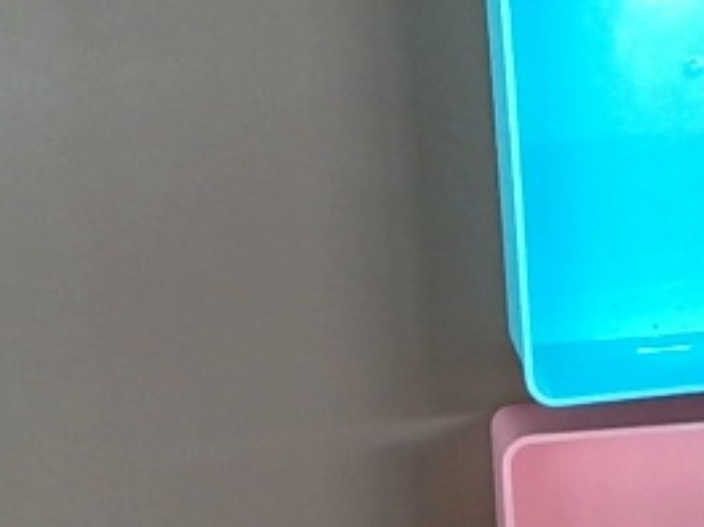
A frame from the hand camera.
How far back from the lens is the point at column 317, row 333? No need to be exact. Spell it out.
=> Sixty centimetres.
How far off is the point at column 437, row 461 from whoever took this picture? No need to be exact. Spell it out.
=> Sixty centimetres.
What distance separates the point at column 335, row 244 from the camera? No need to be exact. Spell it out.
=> Fifty-nine centimetres.
